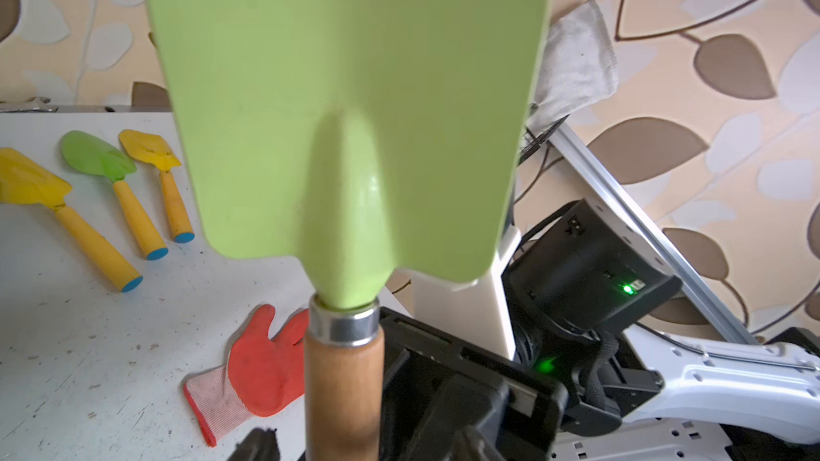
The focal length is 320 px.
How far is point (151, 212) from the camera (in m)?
0.437
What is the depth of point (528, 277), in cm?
18.6
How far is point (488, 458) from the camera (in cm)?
7.7
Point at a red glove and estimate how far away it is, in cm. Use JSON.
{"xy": [264, 362], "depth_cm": 40.4}
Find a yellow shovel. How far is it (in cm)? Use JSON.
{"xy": [146, 148], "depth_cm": 46.9}
